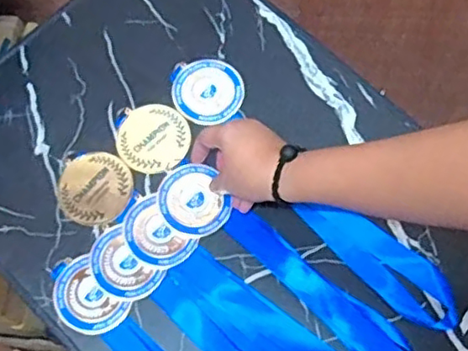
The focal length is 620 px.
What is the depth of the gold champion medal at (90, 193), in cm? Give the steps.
Endpoints: (57, 188), (133, 188)
Physical size ≈ 7.6 cm
Apparent size = 133 - 57 = 76 px
Depth = focal length * physical size / apparent size = 620 * 7.6 / 76 = 62.0 cm
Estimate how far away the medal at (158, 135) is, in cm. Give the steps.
Endpoints: (115, 139), (191, 139)
Physical size ≈ 7.7 cm
Apparent size = 191 - 115 = 76 px
Depth = focal length * physical size / apparent size = 620 * 7.7 / 76 = 62.8 cm
